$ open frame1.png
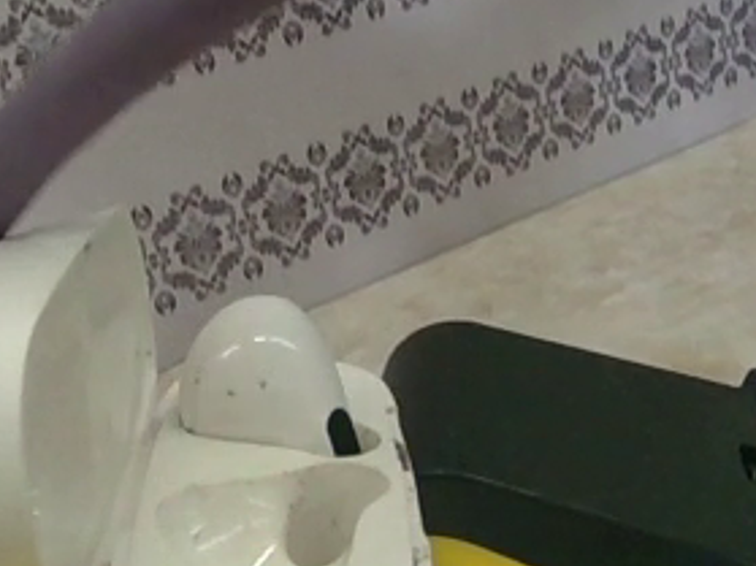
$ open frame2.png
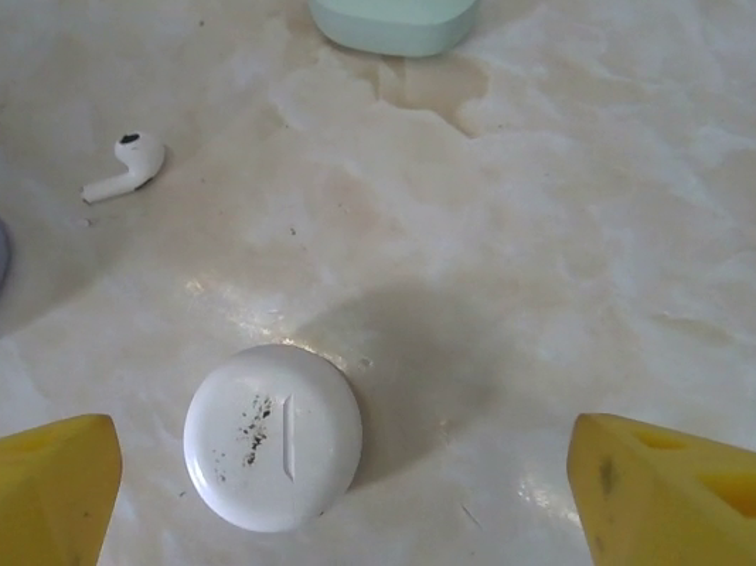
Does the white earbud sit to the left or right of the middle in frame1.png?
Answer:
Left.
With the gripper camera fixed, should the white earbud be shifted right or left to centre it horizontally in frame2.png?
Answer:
Right.
